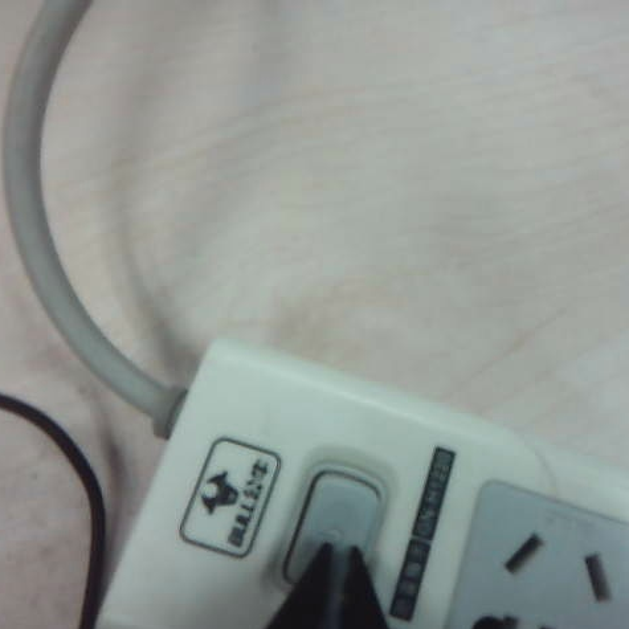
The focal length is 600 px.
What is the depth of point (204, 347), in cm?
13.8
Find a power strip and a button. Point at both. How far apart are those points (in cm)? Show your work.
Power strip: pixel (490, 530), depth ≈ 10.3 cm
Button: pixel (340, 515), depth ≈ 10.1 cm
Offset across the image ≈ 2.6 cm
Depth offset = 10.3 - 10.1 = 0.2 cm
Distance = √(offset across the image² + depth offset²) = √(2.6² + 0.2²) = 2.6 cm
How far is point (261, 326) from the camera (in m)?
0.140
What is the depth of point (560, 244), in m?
0.152
